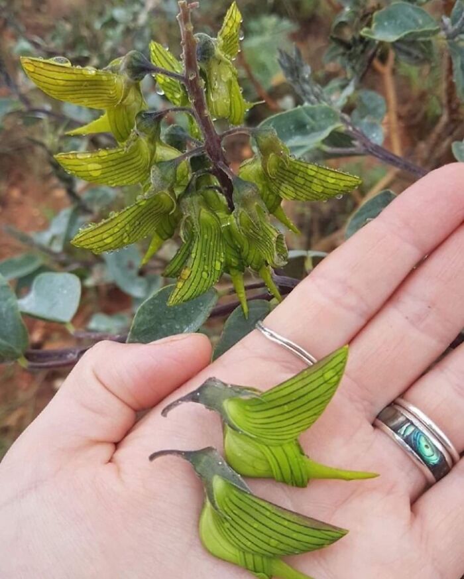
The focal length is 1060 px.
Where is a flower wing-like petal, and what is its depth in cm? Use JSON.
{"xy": [268, 524], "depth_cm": 21.5}
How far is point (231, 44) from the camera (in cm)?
21.5
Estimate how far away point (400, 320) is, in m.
0.264
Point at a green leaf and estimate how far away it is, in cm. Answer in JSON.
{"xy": [170, 316], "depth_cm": 27.0}
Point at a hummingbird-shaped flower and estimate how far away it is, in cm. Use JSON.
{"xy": [276, 422], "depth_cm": 21.5}
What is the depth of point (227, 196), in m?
0.227
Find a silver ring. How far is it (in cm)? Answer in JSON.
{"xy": [418, 438], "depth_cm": 25.7}
